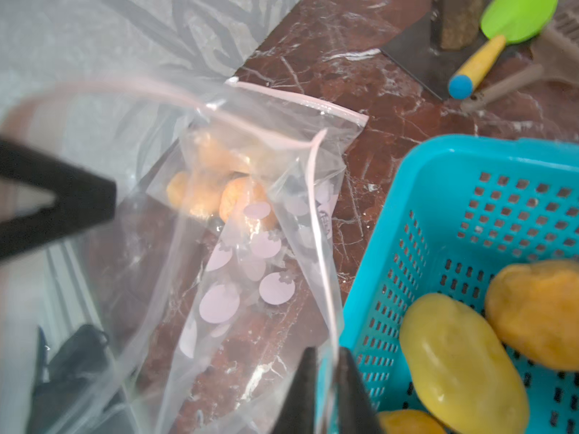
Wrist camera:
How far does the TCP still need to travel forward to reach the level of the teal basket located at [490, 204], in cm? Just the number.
10.3
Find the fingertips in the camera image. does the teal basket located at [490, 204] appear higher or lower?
higher
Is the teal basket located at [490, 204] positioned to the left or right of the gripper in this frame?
right
